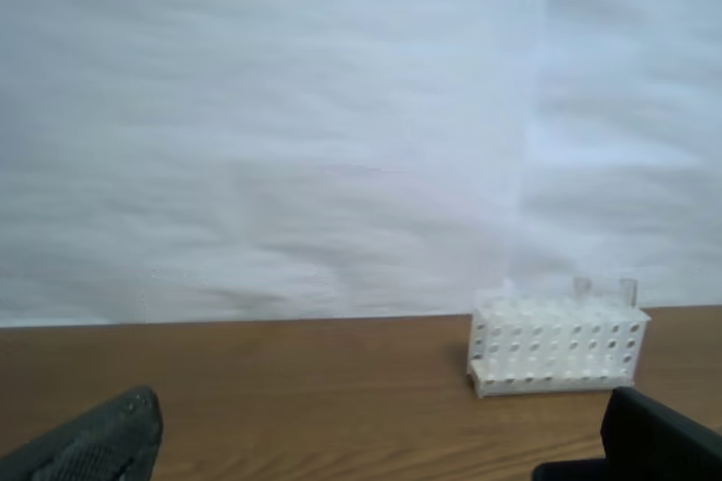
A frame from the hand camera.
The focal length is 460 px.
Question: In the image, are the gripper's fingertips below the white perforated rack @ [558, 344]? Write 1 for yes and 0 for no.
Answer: 1.

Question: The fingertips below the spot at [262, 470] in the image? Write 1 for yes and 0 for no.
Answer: 0.

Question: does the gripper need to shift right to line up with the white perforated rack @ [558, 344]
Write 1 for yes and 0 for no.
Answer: 1

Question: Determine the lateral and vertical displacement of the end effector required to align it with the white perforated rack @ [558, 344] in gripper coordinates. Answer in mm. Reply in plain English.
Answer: The in-plane displacement from the gripper axis to the white perforated rack @ [558, 344] amounts to 180 millimeters right and 229 millimeters down.

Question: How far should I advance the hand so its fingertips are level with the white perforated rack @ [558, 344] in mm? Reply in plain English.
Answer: The fingertips would come level with the white perforated rack @ [558, 344] after a forward move of 319 millimeters.

